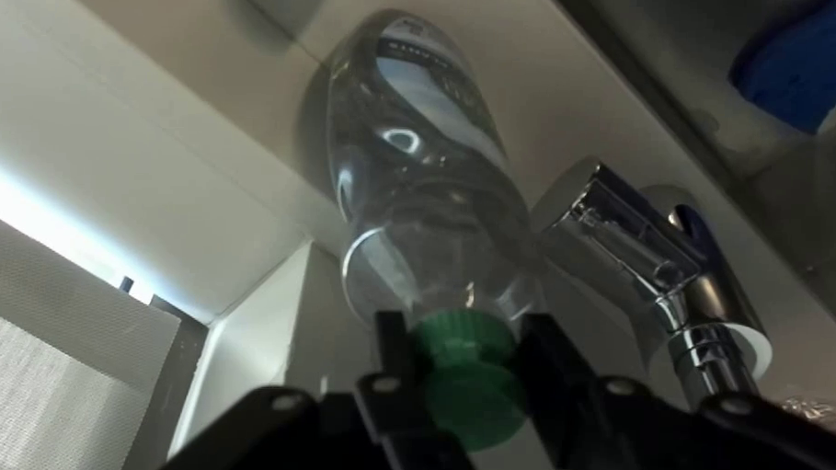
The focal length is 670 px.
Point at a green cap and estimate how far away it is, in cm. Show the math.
Pixel: (475, 405)
Edge pixels: (459, 308), (484, 449)
Size in pixels = √((484 - 459)² + (449 - 308)²) = 143 px
True size ≈ 3.4 cm
Depth = focal length · true size / size in pixels = 670 · 3.4 / 143 = 15.9 cm
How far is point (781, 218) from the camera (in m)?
0.575
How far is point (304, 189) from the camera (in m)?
0.281
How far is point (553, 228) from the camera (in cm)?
30.7
